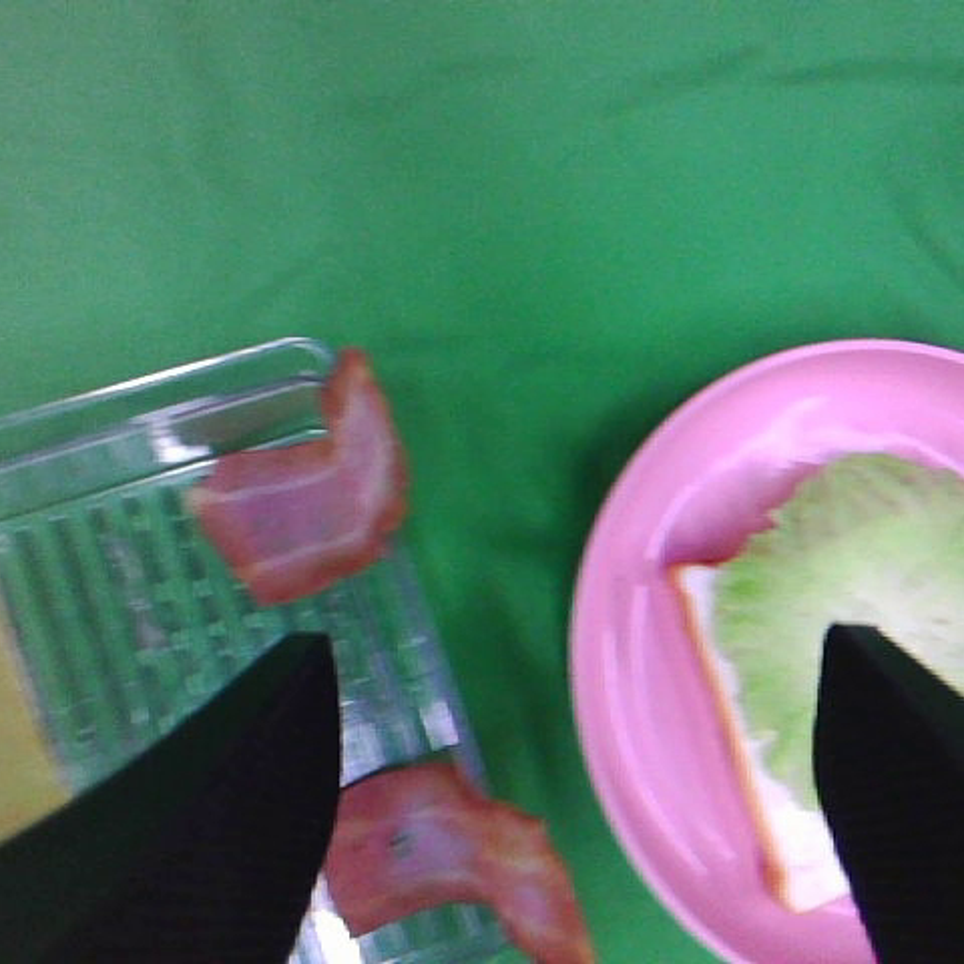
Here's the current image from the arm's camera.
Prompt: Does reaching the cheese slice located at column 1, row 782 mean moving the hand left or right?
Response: left

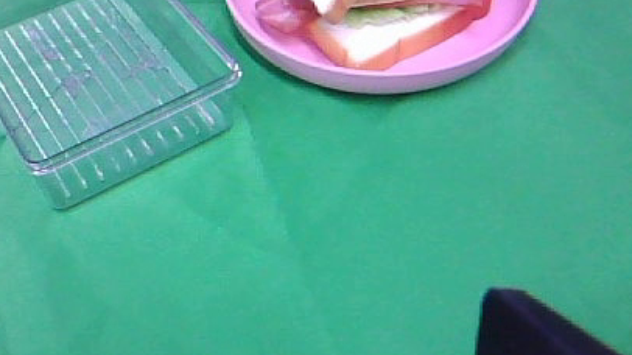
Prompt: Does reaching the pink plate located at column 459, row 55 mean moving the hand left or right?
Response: right

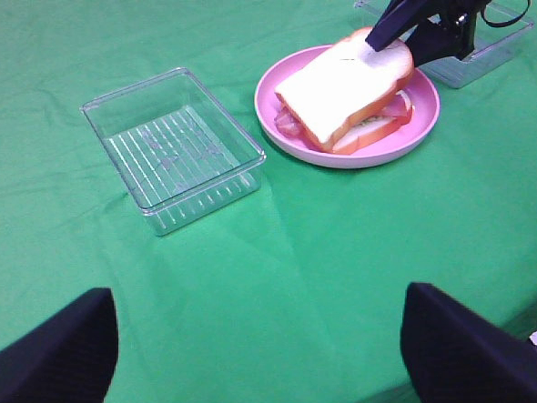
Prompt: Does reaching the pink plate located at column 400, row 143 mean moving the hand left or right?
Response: right

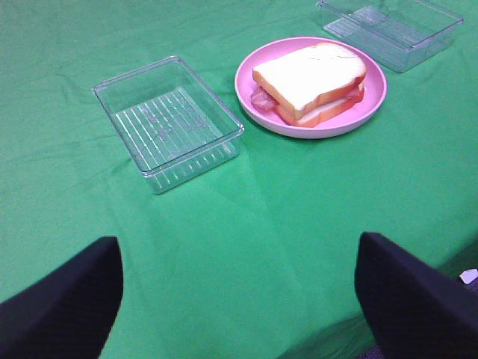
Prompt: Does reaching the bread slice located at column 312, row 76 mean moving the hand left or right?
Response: right

